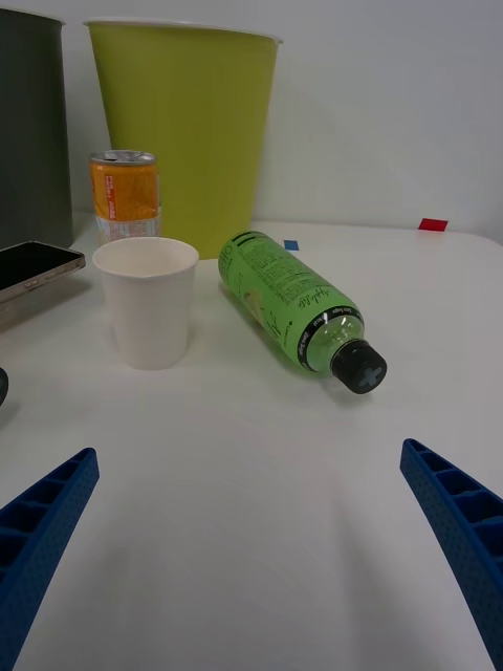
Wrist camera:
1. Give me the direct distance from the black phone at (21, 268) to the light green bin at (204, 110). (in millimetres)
roughly 228 millimetres
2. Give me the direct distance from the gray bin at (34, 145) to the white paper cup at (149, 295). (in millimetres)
roughly 264 millimetres
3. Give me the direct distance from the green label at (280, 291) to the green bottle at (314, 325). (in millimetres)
roughly 46 millimetres
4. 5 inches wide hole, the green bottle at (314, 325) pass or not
yes
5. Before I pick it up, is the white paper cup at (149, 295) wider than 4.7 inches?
no
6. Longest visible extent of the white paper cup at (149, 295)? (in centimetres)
roughly 10 centimetres
